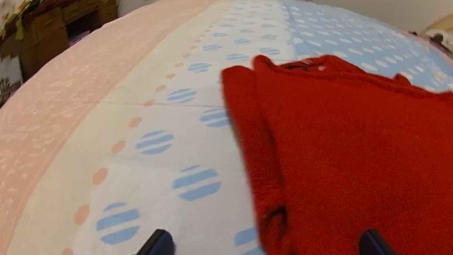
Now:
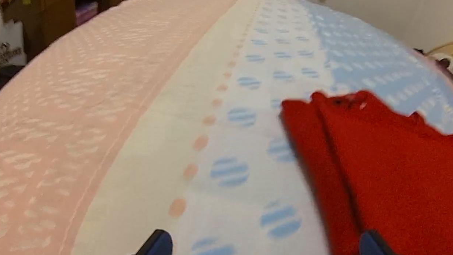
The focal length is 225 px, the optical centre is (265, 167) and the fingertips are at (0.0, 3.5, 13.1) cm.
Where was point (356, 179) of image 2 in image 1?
[289, 134]
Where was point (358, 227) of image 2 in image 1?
[282, 184]
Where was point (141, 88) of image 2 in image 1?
[98, 88]
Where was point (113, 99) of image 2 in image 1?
[74, 100]
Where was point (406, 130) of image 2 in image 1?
[381, 87]
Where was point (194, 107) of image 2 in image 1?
[139, 94]
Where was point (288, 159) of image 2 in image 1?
[221, 125]
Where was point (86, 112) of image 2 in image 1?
[52, 113]
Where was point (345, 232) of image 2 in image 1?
[266, 188]
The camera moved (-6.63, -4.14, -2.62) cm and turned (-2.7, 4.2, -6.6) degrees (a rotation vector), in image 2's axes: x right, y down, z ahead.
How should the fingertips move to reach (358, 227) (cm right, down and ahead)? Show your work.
Match in image 1: (282, 184)
Lens distortion: too large to triangulate
Estimated depth ≈ 14.6 cm
Right of the camera ≈ 6.7 cm
Down from the camera ≈ 4.3 cm
From the fingertips = (right, down, depth) - fingertips = (6.7, 4.3, 14.6) - (0.0, 3.5, 13.1) = (6.7, 0.8, 1.5) cm
If I closed now, would that point be between the fingertips? no
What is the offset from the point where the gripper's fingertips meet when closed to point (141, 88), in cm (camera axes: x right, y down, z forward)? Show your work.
Match in image 1: (98, 88)
Lens distortion: too large to triangulate
Estimated depth ≈ 20.8 cm
Right of the camera ≈ -13.6 cm
Down from the camera ≈ -8.6 cm
From the fingertips = (right, down, depth) - fingertips = (-13.6, -8.6, 20.8) - (0.0, 3.5, 13.1) = (-13.6, -12.1, 7.7) cm
If I closed now, would that point be between the fingertips? no
